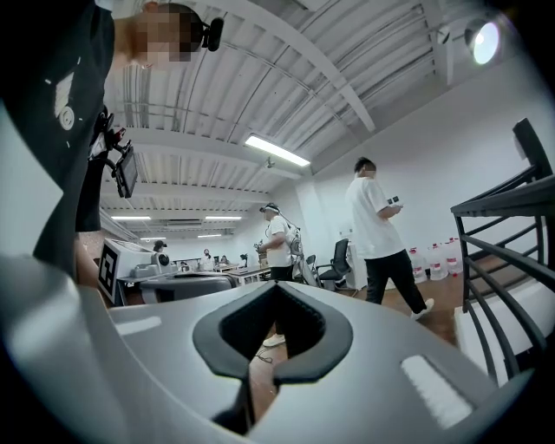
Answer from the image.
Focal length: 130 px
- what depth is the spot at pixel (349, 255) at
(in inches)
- about 80.0 inches
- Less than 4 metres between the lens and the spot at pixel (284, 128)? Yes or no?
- yes
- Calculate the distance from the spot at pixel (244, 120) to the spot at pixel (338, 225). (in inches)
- about 97.9 inches
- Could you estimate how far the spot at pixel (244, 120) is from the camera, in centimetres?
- about 165.0 centimetres
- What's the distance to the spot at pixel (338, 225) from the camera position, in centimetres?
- about 248.8 centimetres
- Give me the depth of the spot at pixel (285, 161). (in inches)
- about 108.8 inches
